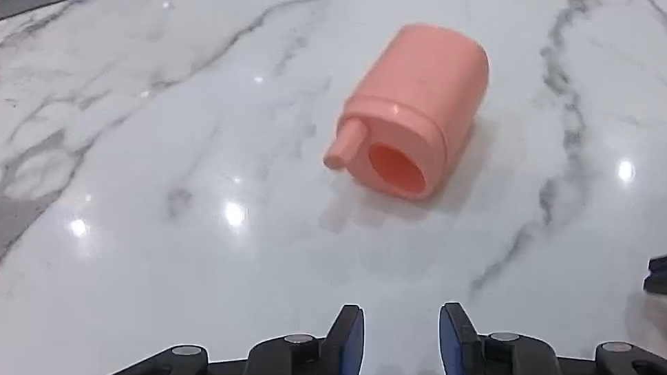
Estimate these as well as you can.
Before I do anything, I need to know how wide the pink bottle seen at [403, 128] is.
Somewhere near 5.6 centimeters.
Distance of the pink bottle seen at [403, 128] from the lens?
Estimated at 21.2 centimeters.
